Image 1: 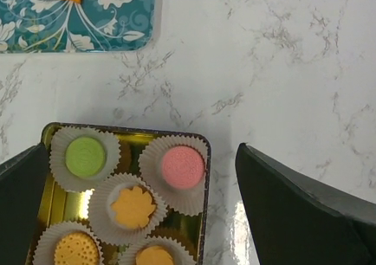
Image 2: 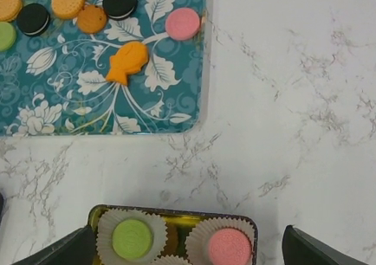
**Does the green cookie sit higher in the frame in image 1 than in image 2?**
Yes.

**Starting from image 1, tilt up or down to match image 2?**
Up.

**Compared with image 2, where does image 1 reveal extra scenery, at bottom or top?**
Bottom.

